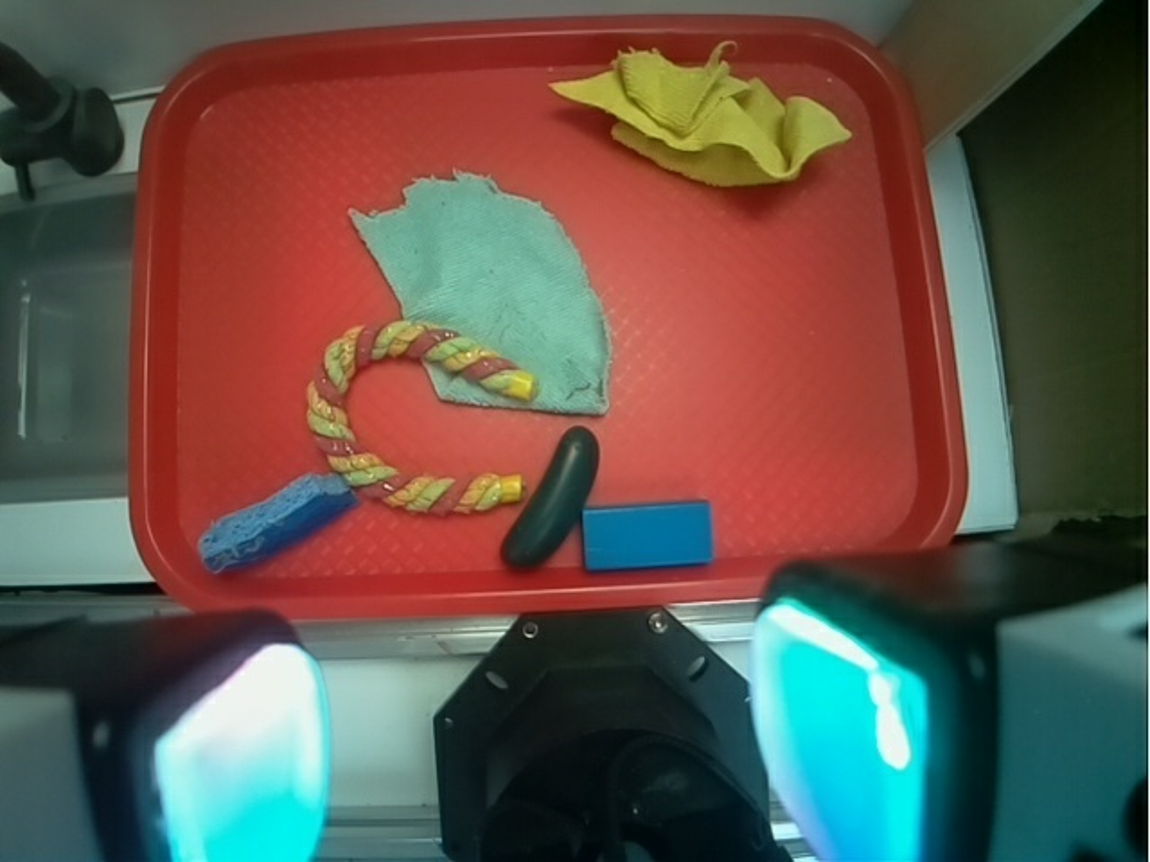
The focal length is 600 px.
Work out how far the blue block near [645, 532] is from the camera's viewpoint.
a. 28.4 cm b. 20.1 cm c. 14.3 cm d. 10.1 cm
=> a
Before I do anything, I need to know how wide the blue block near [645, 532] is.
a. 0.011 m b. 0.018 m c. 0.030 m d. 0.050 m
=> c
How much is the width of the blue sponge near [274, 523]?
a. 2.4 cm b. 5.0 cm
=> a
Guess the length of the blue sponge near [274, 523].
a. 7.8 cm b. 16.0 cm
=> a
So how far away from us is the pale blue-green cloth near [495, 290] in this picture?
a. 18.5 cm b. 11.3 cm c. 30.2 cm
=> c
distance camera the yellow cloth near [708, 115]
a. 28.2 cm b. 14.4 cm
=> a
